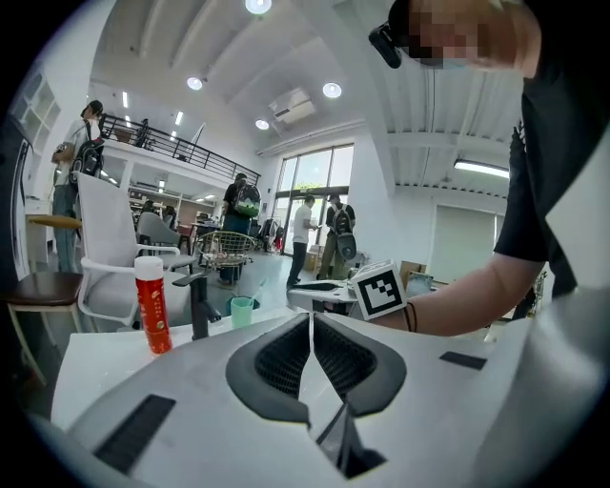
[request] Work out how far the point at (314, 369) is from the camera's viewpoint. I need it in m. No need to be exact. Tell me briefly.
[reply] Close to 0.3 metres.
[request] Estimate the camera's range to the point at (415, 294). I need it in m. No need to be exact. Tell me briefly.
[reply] Maybe 2.3 metres.
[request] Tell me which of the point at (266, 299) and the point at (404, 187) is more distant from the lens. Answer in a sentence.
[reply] The point at (404, 187) lies farther out.
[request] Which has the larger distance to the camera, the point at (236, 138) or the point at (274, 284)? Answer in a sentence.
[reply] The point at (236, 138) is further away.
